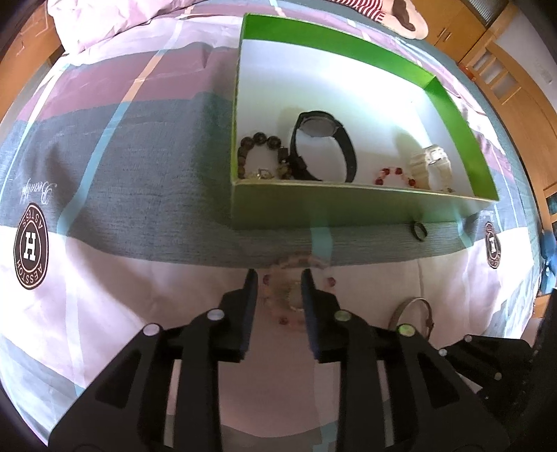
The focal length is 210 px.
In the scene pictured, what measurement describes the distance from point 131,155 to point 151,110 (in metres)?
0.055

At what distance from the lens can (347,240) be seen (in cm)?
16.2

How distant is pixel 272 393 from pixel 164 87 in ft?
0.978

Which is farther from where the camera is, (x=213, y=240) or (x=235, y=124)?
(x=213, y=240)

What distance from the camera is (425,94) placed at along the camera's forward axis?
22.6cm

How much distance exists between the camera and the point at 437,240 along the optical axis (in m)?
0.187

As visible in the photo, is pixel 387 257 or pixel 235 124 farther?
pixel 387 257

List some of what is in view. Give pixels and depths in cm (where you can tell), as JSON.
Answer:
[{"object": "patterned bedspread", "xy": [139, 146], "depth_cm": 14.9}, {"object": "green box", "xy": [348, 208], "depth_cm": 11.9}, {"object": "black watch", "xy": [320, 146], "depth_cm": 18.4}, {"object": "white watch", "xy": [433, 163]}, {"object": "red-and-clear bead bracelet", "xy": [395, 175]}, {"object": "brown bead bracelet", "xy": [259, 138]}]

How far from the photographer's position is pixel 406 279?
0.165 m

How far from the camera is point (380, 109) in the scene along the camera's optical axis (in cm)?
23.1

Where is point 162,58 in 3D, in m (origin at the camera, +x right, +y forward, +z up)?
(-0.153, 0.189, 0.215)

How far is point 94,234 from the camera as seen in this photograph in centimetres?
11.9

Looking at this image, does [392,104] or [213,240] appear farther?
[392,104]

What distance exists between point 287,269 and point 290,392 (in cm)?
9.4

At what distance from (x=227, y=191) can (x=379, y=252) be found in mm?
133

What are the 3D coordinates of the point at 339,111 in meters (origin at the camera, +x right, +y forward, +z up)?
(0.068, 0.208, 0.122)

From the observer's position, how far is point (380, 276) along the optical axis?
159mm

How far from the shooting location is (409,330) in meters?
0.063
